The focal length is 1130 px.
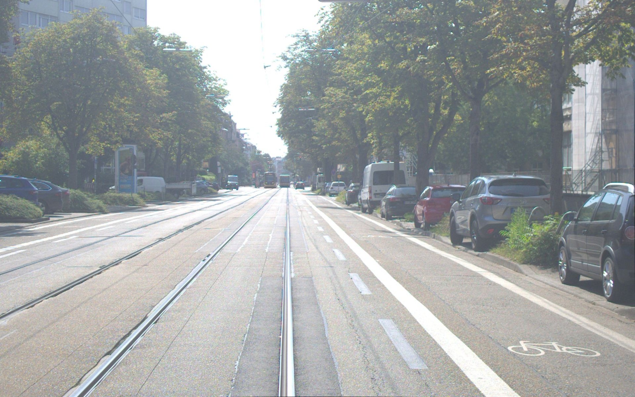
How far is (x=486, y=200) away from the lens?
24850 millimetres

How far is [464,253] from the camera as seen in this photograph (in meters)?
23.9

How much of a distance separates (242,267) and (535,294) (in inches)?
216

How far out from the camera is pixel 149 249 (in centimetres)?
2316

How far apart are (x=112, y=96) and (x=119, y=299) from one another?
167ft

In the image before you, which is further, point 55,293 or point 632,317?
point 55,293

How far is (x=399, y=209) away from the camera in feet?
147

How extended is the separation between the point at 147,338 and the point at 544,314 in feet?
16.5

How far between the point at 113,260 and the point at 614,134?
132ft

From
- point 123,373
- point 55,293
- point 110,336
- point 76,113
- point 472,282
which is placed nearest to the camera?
point 123,373

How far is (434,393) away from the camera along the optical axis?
7.98 meters

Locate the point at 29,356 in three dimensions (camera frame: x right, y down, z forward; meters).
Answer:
(-2.39, 1.35, 9.50)

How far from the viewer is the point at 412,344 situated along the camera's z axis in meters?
10.5

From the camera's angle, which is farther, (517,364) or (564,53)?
(564,53)

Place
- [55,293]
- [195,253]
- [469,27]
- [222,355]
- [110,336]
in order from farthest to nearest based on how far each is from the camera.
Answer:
[469,27], [195,253], [55,293], [110,336], [222,355]

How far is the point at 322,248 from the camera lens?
23784mm

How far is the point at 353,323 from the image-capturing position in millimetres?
11839

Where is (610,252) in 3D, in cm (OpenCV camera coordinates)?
(394, 78, 1514)

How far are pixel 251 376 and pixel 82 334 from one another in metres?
2.72

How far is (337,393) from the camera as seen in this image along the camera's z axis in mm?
8036

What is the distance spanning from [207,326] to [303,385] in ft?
11.2

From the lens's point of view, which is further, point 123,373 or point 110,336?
point 110,336

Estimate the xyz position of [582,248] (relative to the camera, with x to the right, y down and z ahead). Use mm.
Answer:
(3914, 790, 16619)
